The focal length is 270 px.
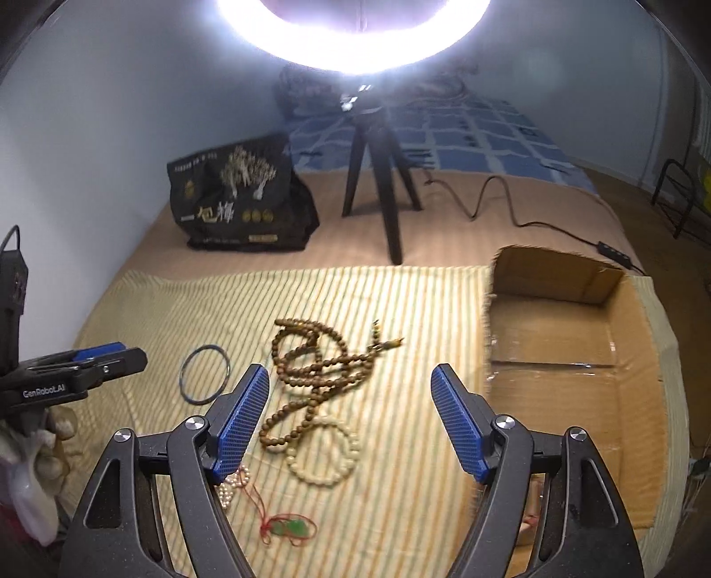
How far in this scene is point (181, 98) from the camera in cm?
48.7

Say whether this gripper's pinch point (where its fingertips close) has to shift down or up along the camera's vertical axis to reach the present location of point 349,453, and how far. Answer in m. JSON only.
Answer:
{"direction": "down", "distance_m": 0.087}

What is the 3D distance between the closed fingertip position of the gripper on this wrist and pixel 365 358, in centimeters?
11.1

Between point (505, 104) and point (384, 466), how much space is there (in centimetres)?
141.3

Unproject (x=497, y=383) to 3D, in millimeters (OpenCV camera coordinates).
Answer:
(124, 74, 199)

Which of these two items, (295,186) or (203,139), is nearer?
(295,186)

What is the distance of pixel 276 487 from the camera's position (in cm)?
17.8

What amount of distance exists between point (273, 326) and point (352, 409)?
12.5cm

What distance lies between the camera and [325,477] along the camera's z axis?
0.593 ft

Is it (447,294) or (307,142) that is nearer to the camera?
(447,294)

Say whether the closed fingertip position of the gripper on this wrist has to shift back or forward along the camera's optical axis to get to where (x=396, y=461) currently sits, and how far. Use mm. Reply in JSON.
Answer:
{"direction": "forward", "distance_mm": 52}

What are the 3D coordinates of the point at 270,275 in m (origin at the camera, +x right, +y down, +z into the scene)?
(-0.098, -0.024, 0.328)

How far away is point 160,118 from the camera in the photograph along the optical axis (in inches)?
17.62

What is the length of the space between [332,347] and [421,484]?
5.82 inches

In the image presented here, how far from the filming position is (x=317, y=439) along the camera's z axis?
0.202 metres

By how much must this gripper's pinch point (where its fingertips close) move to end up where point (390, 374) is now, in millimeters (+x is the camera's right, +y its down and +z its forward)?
(34, 32, 100)

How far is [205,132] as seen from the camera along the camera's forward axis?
611 mm

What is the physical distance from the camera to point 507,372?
202mm

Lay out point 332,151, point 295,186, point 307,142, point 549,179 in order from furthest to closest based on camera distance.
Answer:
1. point 307,142
2. point 332,151
3. point 549,179
4. point 295,186

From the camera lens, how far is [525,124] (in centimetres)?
69.0

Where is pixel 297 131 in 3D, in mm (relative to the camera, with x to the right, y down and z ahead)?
(-180, -563, 807)

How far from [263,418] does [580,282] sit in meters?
0.338

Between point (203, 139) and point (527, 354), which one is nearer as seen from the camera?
point (527, 354)

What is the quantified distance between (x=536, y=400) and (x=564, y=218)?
1.034 feet

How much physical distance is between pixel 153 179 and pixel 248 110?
0.472m

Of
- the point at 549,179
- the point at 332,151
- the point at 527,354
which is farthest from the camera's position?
the point at 332,151

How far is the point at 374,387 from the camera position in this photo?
224mm
